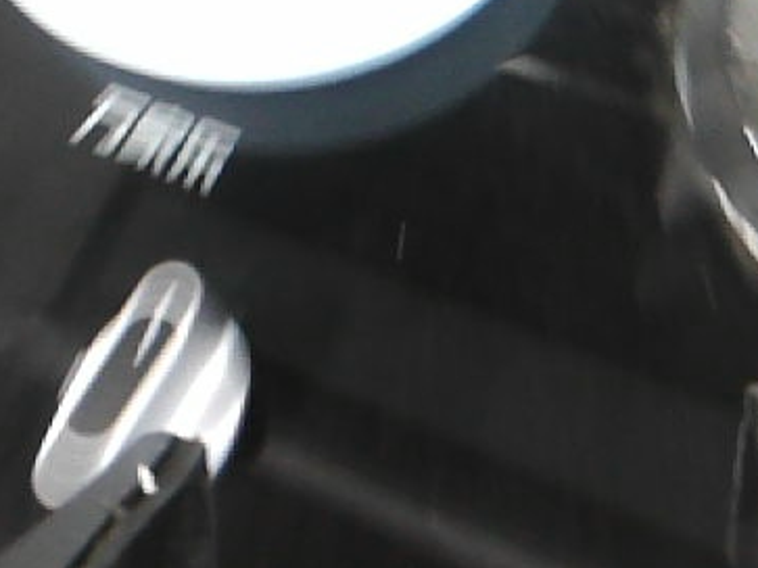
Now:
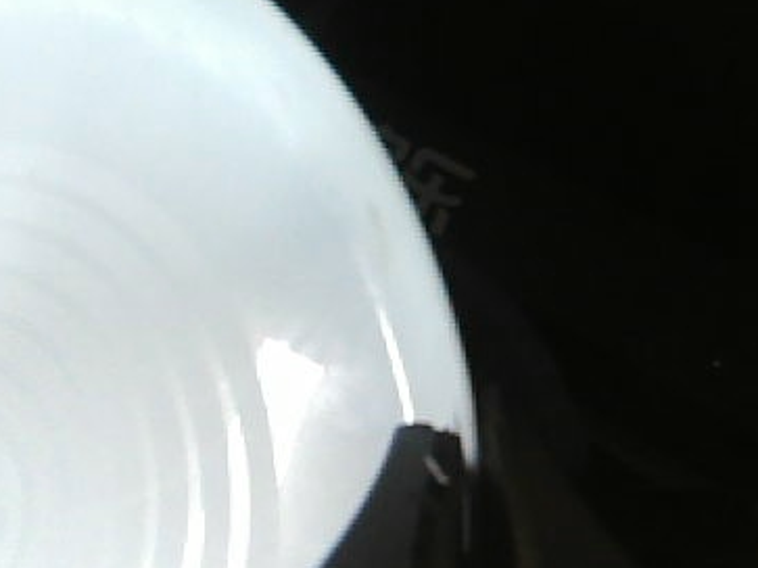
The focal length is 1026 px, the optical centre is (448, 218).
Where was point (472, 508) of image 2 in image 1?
on the gripper
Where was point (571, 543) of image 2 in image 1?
on the gripper
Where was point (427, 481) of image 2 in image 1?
on the gripper
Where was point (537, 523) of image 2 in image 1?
on the gripper
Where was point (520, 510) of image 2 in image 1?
on the gripper
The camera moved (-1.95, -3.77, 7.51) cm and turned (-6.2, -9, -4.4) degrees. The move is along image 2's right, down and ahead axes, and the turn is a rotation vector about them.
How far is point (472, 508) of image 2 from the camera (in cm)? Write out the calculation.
Same point in image 1: it moves with the camera, so can't triangulate
Estimated depth: about 10.0 cm
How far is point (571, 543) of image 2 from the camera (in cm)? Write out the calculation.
Same point in image 1: it moves with the camera, so can't triangulate
Estimated depth: about 8.5 cm
